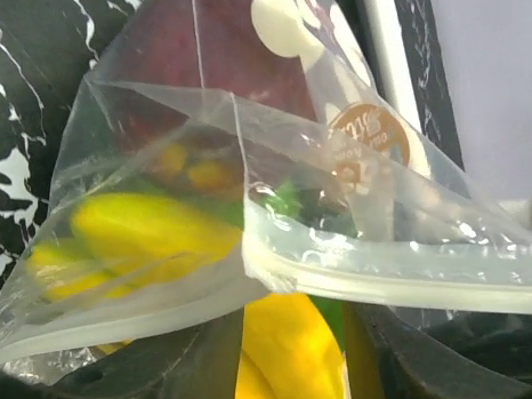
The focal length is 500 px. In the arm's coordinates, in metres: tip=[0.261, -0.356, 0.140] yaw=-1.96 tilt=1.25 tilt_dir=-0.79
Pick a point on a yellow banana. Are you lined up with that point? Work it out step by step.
Yellow banana: pixel (291, 349)
Going straight down, the gripper lands at: (290, 287)
Offset right in the picture ≈ 0.055 m
Offset up in the picture ≈ -0.022 m
Picture right, in the arm's axes = (cos(yaw), sin(yaw)) = (cos(-1.96), sin(-1.96)) = (-0.379, -0.925)
Picture up, in the arm's axes = (-sin(yaw), cos(yaw)) = (0.925, -0.379)
Move = offset right × picture right + offset up × picture up = 0.055 × (-0.379, -0.925) + (-0.022) × (0.925, -0.379) = (-0.041, -0.043) m
Goal = tip + move = (0.261, -0.356) + (-0.041, -0.043) = (0.220, -0.399) m
Distance to move = √((-0.041)² + (-0.043)²) = 0.059 m
Lined up (within 0.02 m)? 0.059 ≥ 0.02, so no
